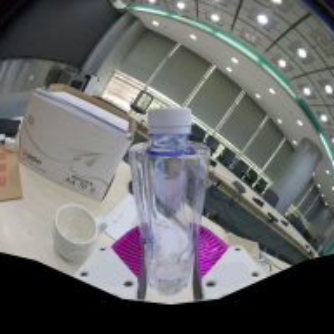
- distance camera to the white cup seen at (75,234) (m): 0.25
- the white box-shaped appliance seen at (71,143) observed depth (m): 0.30
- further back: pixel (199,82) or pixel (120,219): pixel (199,82)
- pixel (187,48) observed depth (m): 3.80
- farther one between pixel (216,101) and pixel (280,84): pixel (216,101)
